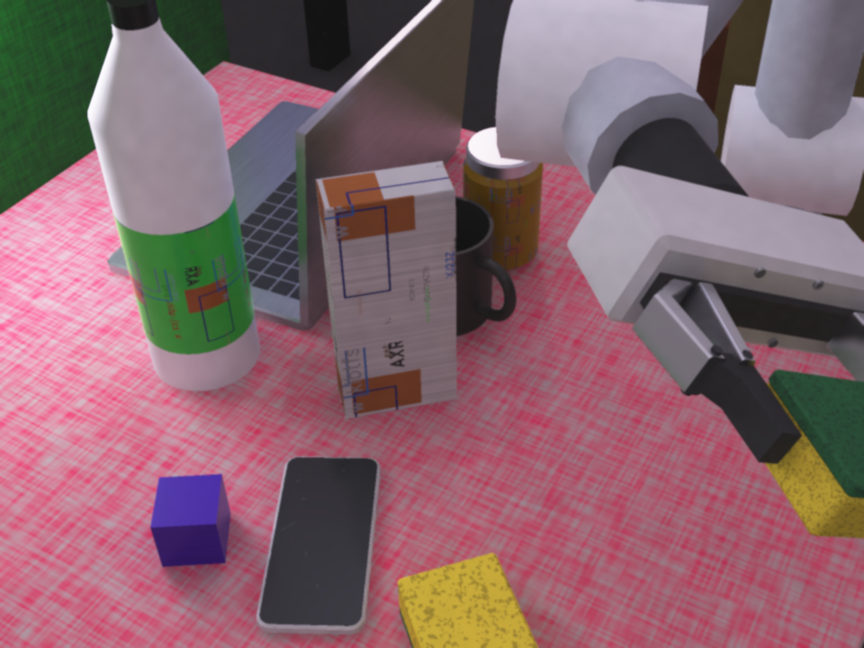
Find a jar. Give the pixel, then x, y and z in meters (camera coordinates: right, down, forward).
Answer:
(505, 198), at (0.062, -0.106, 0.915)

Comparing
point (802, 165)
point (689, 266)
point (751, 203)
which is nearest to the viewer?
point (689, 266)

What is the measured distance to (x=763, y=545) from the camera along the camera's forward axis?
743 millimetres

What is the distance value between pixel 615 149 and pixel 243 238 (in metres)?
0.523

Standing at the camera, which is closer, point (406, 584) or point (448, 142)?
point (406, 584)

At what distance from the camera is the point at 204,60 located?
49.08 inches

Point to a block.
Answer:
(191,520)

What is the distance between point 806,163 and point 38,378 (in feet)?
2.064

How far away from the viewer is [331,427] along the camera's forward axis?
2.737ft

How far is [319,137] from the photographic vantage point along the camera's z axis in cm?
80.0

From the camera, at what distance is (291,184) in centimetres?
105.9

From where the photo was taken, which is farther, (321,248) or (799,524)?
(321,248)

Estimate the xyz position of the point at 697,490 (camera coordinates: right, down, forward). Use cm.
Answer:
(19.0, 11.9, 78.1)

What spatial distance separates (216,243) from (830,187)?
466mm

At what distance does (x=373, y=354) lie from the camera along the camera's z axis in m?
0.802

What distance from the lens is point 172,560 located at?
0.736 meters

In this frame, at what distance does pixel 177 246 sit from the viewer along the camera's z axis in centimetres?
77.1

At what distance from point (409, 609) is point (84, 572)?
0.763 feet

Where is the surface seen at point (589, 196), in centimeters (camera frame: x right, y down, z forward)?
(15.3, -12.4, 105.7)
